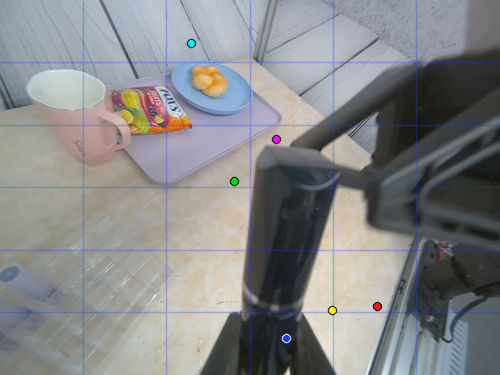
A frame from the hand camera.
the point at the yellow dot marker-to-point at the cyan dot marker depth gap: 26 cm
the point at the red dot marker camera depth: 35 cm
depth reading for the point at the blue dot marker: 6 cm
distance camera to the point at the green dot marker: 42 cm
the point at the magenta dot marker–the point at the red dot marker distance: 39 cm
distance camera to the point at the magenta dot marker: 53 cm
